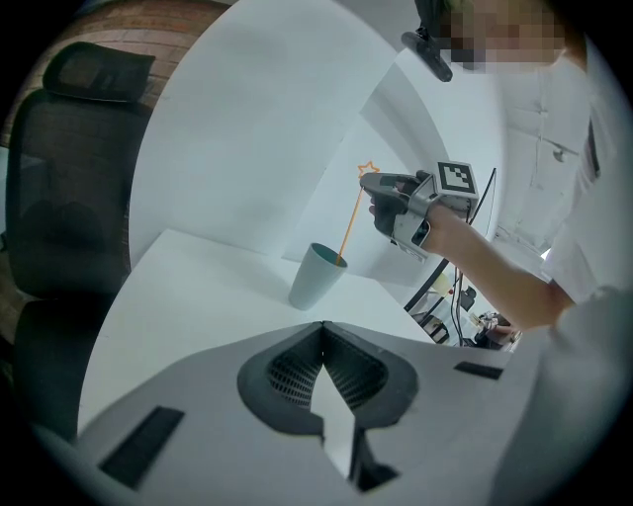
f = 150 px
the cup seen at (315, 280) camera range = 24.6 centimeters
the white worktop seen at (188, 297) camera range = 17.5 centimeters
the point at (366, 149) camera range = 50.8 centimeters
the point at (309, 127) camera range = 26.7 centimeters
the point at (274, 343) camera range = 7.2 centimeters
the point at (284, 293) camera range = 30.1 centimeters
